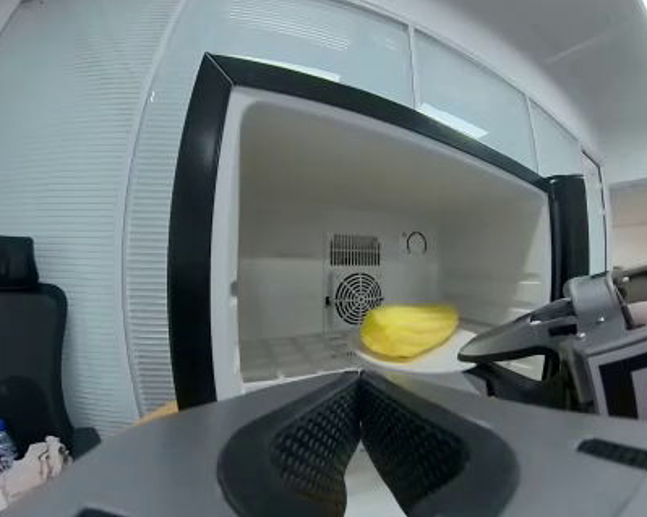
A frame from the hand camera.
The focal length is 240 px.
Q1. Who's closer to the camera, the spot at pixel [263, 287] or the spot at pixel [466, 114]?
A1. spot at pixel [263, 287]

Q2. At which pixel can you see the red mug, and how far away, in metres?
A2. no red mug visible

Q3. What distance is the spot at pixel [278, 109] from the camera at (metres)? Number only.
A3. 0.126

